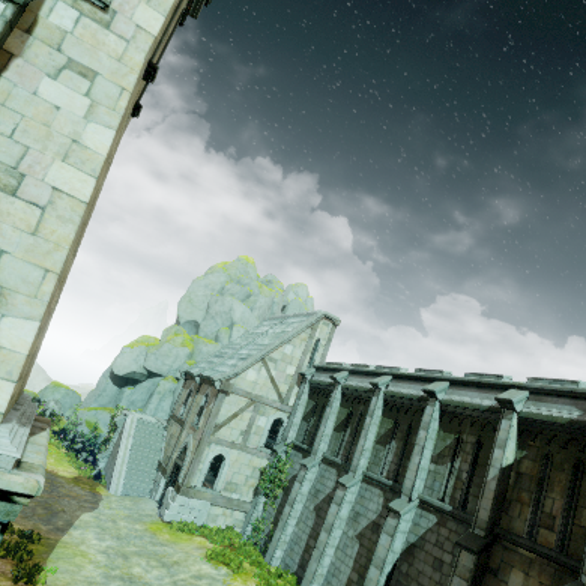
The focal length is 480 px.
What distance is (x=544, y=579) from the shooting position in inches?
458

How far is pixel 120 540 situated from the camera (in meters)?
20.3

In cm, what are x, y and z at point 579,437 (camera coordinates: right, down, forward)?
(803, 408, 1246)

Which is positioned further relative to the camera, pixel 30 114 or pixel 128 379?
pixel 128 379

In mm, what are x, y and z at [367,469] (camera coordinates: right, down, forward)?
(3271, 7650, 20052)

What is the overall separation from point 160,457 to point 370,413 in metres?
16.2

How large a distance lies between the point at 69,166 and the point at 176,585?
15.7 m

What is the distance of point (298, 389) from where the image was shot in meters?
28.1

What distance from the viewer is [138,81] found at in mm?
8661

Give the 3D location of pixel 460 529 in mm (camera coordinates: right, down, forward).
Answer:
(5414, 7634, 14547)

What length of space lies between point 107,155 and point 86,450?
32.6 m

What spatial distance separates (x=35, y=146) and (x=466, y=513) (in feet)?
48.7

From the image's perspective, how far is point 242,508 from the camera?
84.7ft

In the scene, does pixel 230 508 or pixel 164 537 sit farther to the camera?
pixel 230 508

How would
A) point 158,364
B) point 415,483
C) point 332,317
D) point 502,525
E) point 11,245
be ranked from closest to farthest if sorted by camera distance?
1. point 11,245
2. point 502,525
3. point 415,483
4. point 332,317
5. point 158,364

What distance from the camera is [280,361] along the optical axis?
2782 centimetres

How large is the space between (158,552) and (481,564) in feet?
44.2

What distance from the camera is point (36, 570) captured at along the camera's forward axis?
50.0 ft

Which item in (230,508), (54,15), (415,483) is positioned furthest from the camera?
(230,508)

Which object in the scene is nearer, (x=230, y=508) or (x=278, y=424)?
(x=230, y=508)

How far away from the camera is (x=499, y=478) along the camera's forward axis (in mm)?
13698

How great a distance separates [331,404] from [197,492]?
27.2 ft

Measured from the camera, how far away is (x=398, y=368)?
1063 inches
